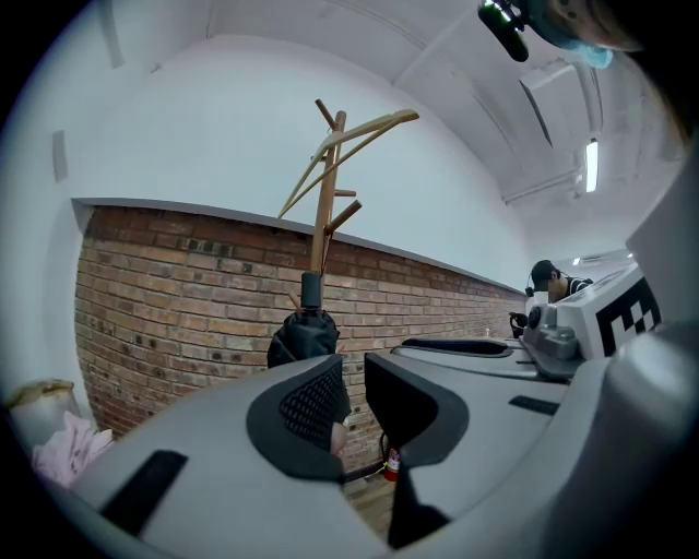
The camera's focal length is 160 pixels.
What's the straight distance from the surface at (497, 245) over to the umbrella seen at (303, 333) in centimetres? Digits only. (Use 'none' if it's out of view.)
213.1
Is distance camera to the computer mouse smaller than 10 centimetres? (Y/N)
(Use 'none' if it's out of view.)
none
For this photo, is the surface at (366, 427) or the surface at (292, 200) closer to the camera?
surface at (292, 200)
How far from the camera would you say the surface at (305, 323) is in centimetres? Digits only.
23.7
